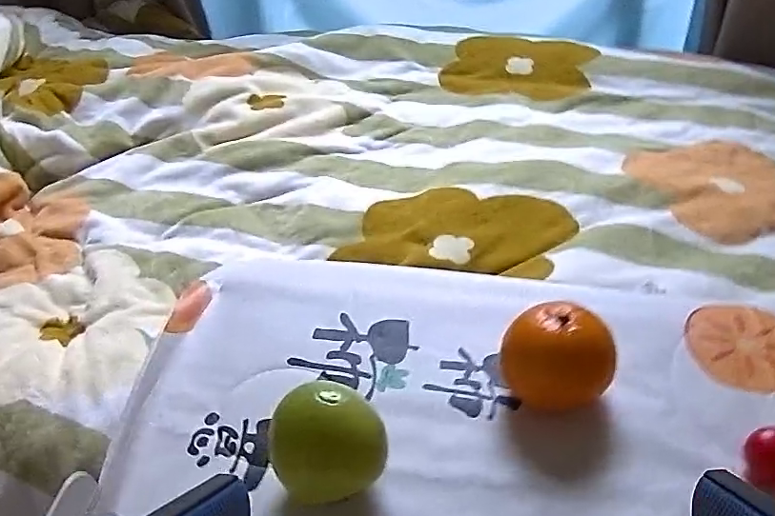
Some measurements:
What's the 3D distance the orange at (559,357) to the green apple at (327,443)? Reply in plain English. About 12.3cm apart.
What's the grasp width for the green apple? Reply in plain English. Looks like 5.3cm.
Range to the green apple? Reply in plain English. That's 30.2cm.
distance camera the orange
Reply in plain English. Somewhere near 35.3cm.
